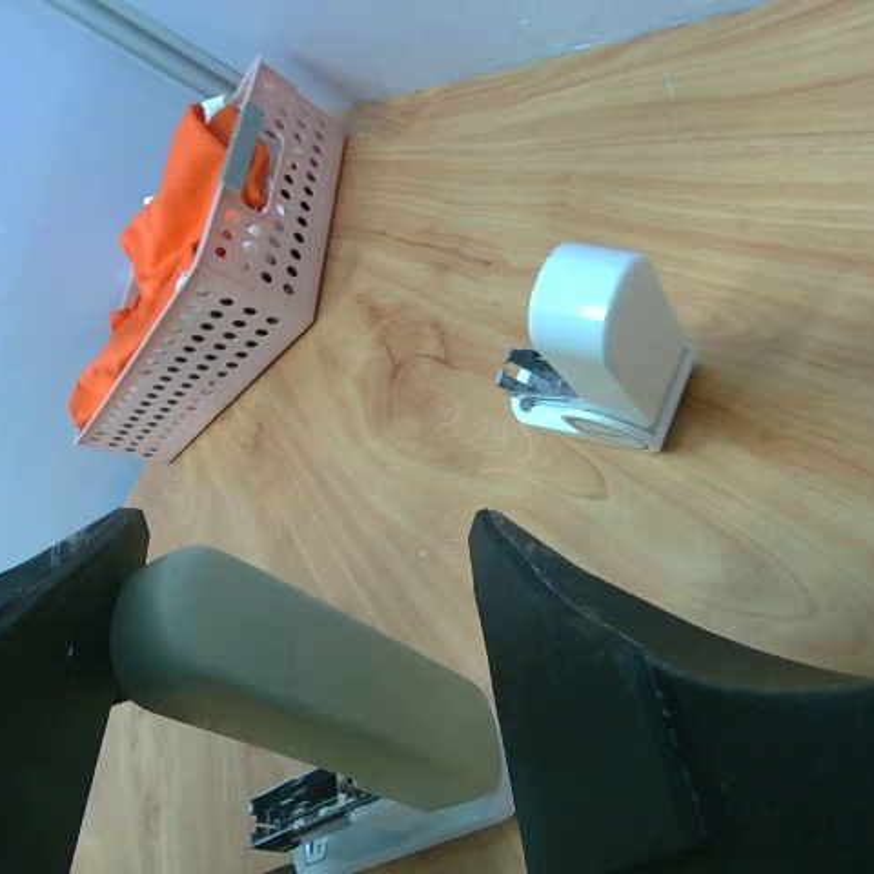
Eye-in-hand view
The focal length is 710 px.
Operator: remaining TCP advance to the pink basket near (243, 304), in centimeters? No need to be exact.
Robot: 26 centimeters.
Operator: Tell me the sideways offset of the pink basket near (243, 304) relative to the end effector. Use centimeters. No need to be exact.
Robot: 5 centimeters left.
